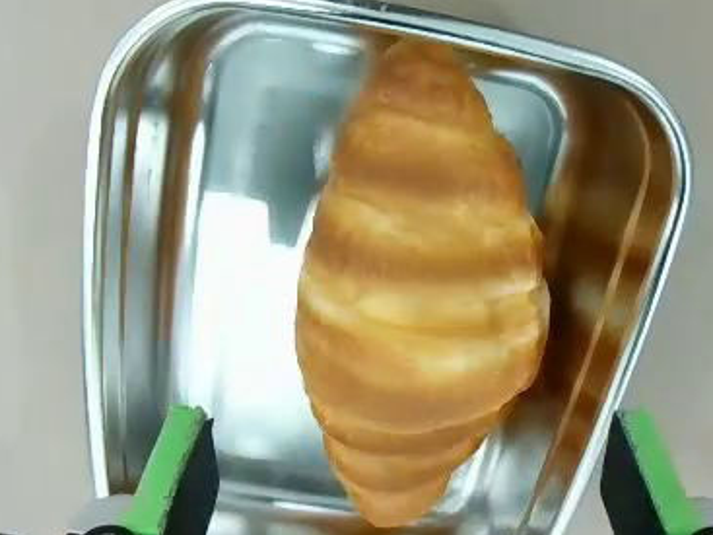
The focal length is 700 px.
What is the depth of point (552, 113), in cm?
19.0
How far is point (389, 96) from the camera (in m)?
0.161
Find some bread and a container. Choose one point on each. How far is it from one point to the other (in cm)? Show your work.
Bread: at (424, 302), depth ≈ 16.2 cm
Container: at (224, 92), depth ≈ 18.0 cm
Difference across the image ≈ 7.4 cm
Depth difference = 18.0 - 16.2 = 1.8 cm
Straight-line distance = √(difference across the image² + depth difference²) = √(7.4² + 1.8²) = 7.6 cm
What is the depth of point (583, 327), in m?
0.178
